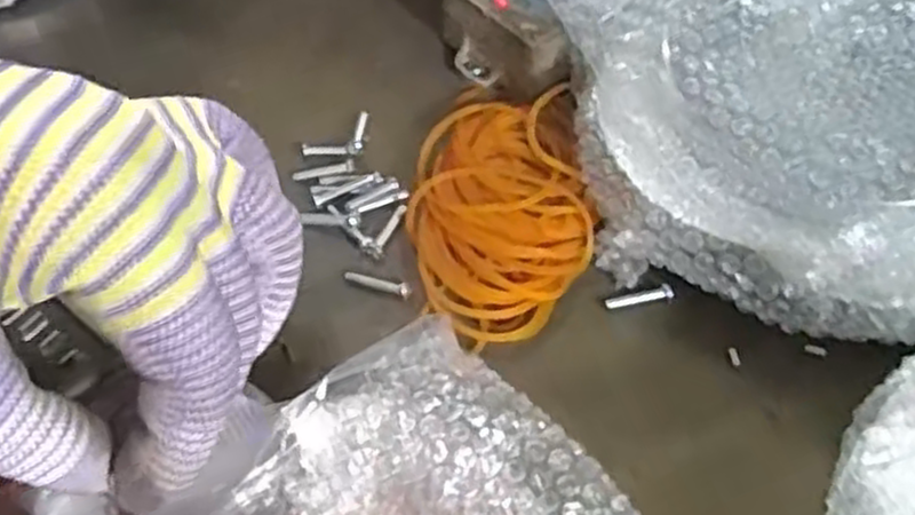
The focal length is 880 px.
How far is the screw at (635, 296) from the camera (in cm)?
29.9
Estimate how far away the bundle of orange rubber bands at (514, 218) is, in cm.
30.9
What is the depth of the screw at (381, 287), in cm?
29.8
